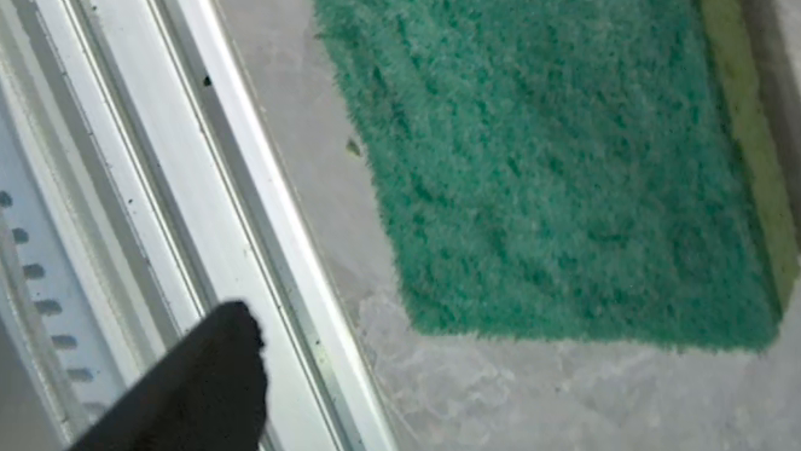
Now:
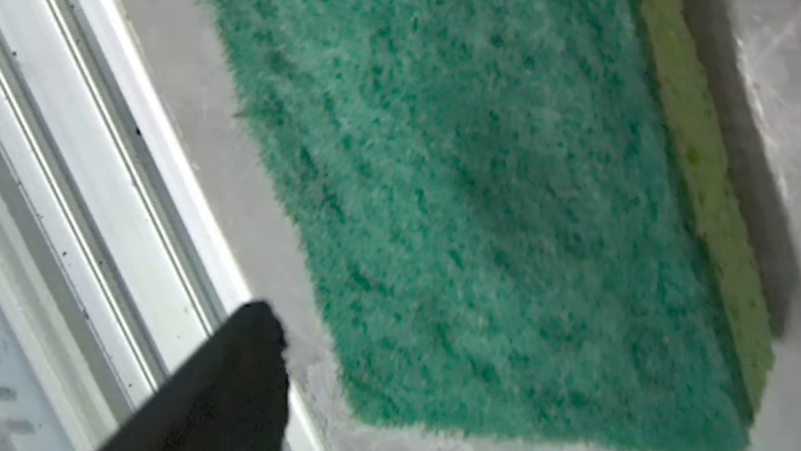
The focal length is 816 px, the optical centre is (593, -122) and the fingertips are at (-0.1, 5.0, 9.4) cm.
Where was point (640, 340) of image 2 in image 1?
[681, 236]
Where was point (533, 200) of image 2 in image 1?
[585, 107]
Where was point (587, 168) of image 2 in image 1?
[635, 75]
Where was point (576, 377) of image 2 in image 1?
[621, 275]
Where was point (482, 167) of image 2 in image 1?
[540, 78]
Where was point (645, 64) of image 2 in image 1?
out of view
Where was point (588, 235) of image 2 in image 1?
[635, 138]
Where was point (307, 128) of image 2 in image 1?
[380, 49]
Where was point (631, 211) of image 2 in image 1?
[674, 115]
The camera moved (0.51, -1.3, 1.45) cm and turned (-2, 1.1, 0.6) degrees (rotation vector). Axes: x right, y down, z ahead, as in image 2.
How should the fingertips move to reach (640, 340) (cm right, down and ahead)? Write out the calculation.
In image 1: (681, 236)
Lens distortion: small
Without the rotation = (681, 236) rotated by (2, -1.1, -0.6) degrees = (668, 201)
Shift in y = 201 − 340 = -139 px
Pixels from centre = 201 − (-122) = 323 px
Depth = (focal length × move down − pixels from centre × move ahead) ÷ shift = (816 × (-1.3) − 323 × 1.45) ÷ (-139) = (-1060.8 − 468.35) ÷ (-139) = -1529.15 ÷ (-139) = 11.0 cm
Right of the camera ≈ 0.6 cm
Down from the camera ≈ 5.8 cm
Offset = (right, down, depth) − fingertips = (0.6, 5.8, 11.0) − (-0.1, 5.0, 9.4) = (0.7, 0.8, 1.6) cm
Would closing now pinch that exact spot? maybe
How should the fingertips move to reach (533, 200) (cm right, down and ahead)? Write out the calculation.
In image 1: (585, 107)
Lens distortion: small
Without the rotation = (585, 107) rotated by (2, -1.1, -0.6) degrees = (572, 77)
Shift in y = 77 − 200 = -123 px
Pixels from centre = 77 − (-122) = 199 px
Depth = (focal length × move down − pixels from centre × move ahead) ÷ shift = (816 × (-1.3) − 199 × 1.45) ÷ (-123) = (-1060.8 − 288.55) ÷ (-123) = -1349.35 ÷ (-123) = 11.0 cm
Right of the camera ≈ -0.8 cm
Down from the camera ≈ 4.1 cm
Offset = (right, down, depth) − fingertips = (-0.8, 4.1, 11.0) − (-0.1, 5.0, 9.4) = (-0.7, -0.9, 1.6) cm
Would closing now pinch that exact spot? no
